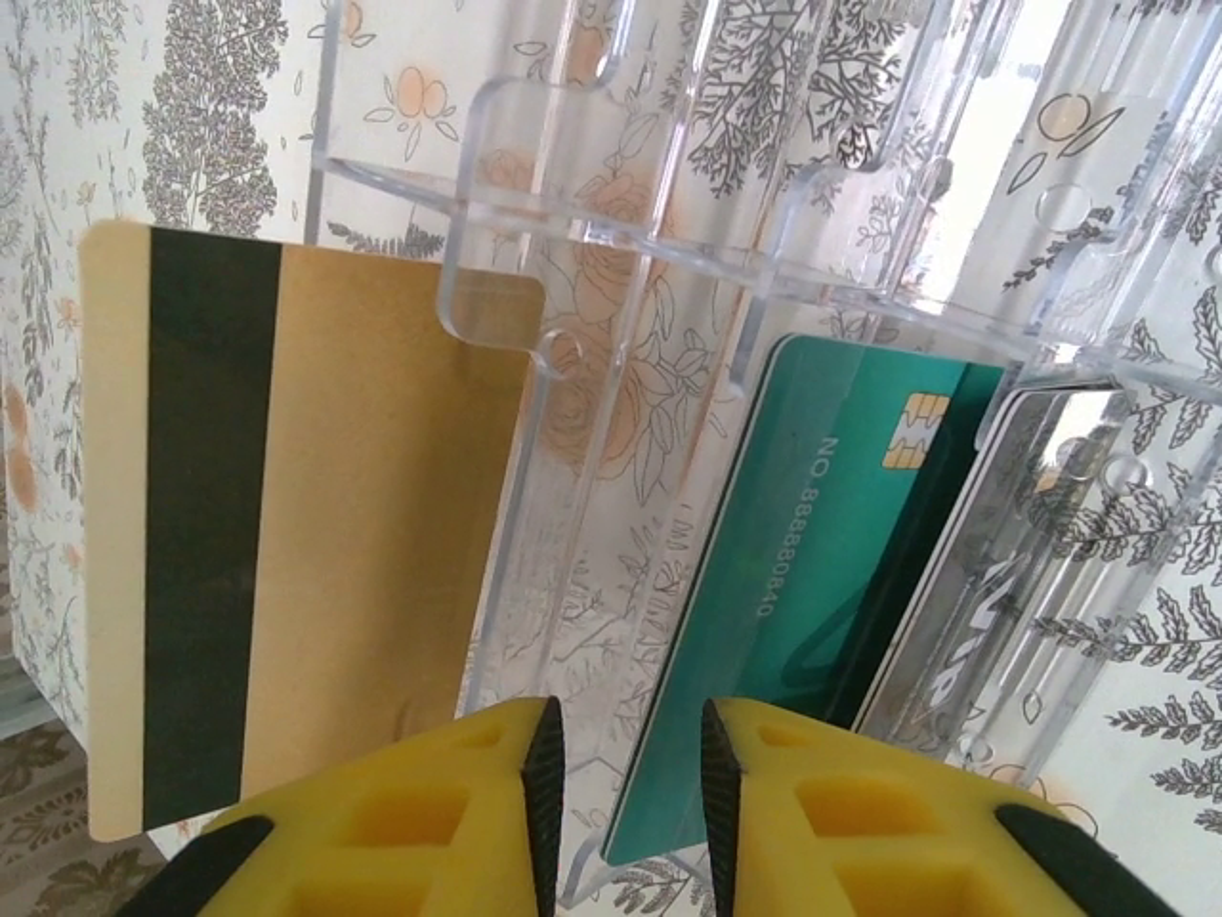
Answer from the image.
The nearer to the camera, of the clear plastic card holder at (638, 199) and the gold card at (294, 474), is the gold card.
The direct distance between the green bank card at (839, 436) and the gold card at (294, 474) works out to 6.9 cm.
